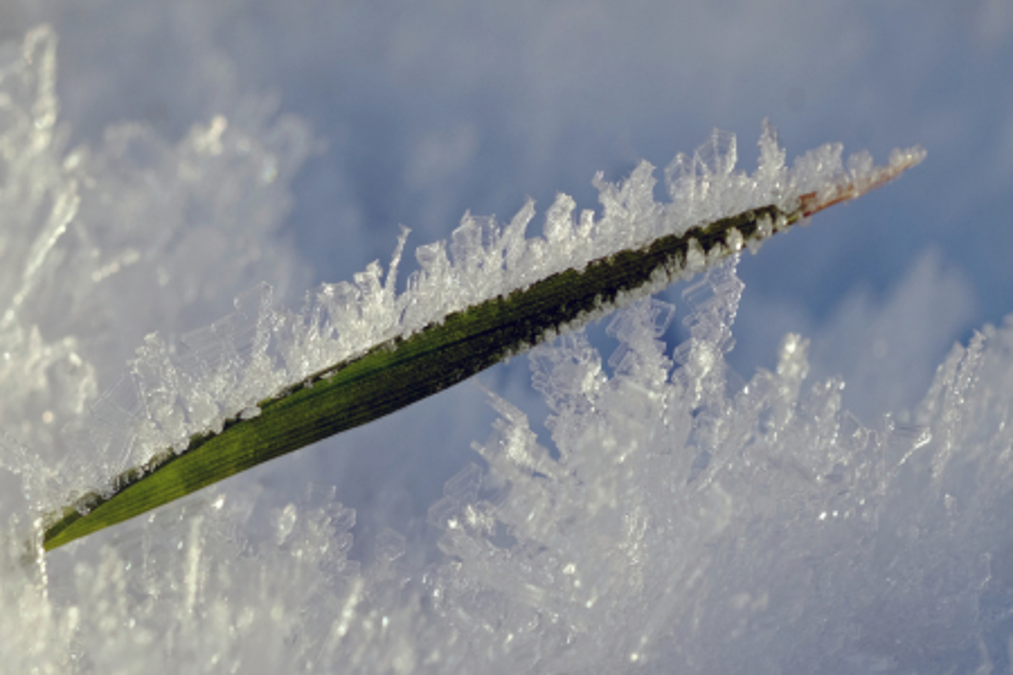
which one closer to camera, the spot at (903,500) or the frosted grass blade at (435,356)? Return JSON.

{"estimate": "frosted grass blade at (435,356)"}

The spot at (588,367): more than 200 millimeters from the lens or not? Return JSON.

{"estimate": false}

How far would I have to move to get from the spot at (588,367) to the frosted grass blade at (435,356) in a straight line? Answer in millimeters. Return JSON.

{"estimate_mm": 16}

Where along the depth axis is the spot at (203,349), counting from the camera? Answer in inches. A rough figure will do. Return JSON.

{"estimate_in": 3}

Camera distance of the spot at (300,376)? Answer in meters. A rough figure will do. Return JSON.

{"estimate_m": 0.07}

